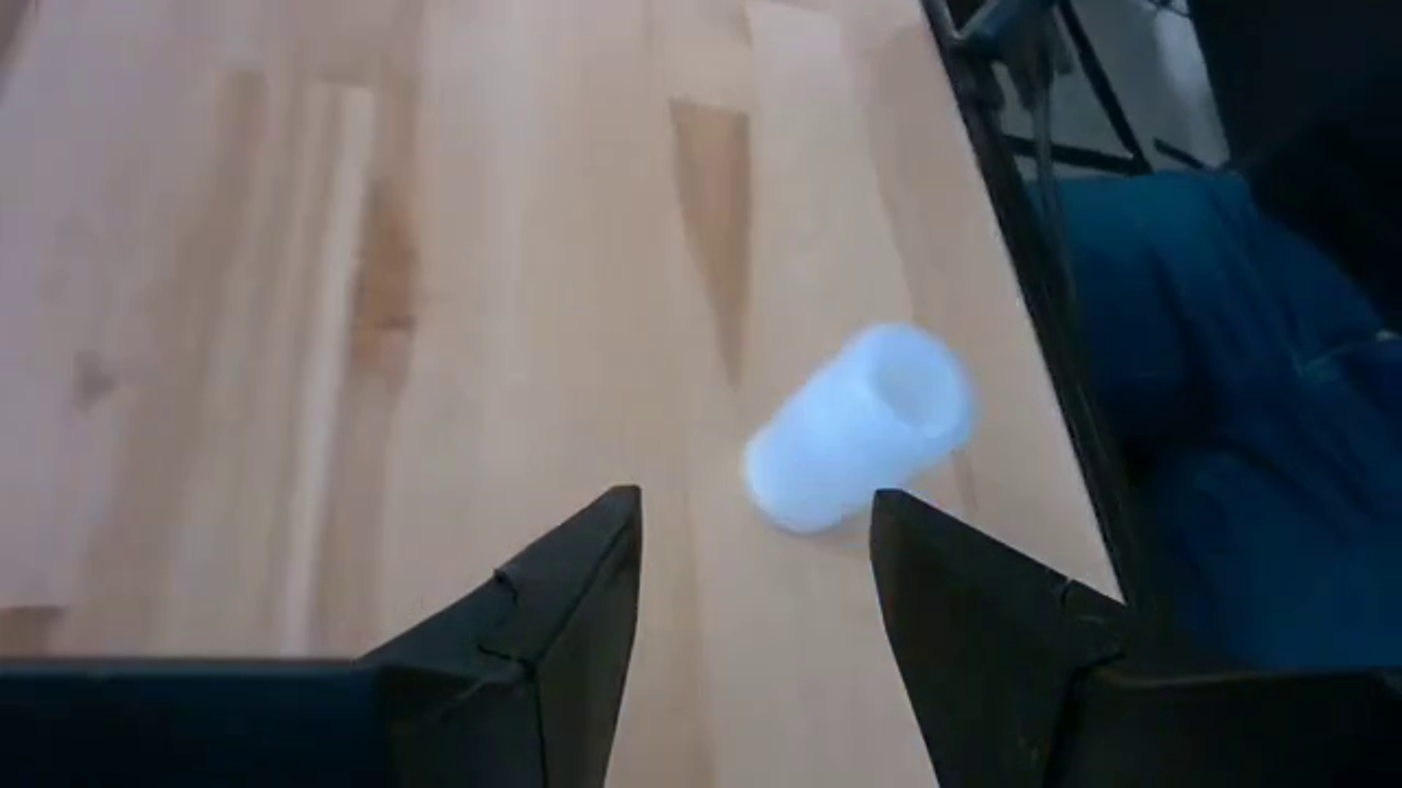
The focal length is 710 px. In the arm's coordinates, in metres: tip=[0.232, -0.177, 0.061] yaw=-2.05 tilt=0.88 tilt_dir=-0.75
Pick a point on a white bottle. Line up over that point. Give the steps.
White bottle: pixel (872, 419)
Spot straight below the gripper: (648, 621)
Error right in the image ≈ 0.033 m
Error up in the image ≈ 0.032 m
Image right, in the arm's axes = (cos(yaw), sin(yaw)) = (cos(-2.05), sin(-2.05)) = (-0.461, -0.887)
Image up, in the arm's axes = (-sin(yaw), cos(yaw)) = (0.887, -0.461)
Move = error right × image right + error up × image up = 0.033 × (-0.461, -0.887) + 0.032 × (0.887, -0.461) = (0.013, -0.044) m
Goal = tip + move = (0.232, -0.177) + (0.013, -0.044) = (0.245, -0.221) m
Length of the move = √(0.013² + (-0.044)²) = 0.046 m
Lined up before the move (within 0.02 m)? 0.046 ≥ 0.02, so no
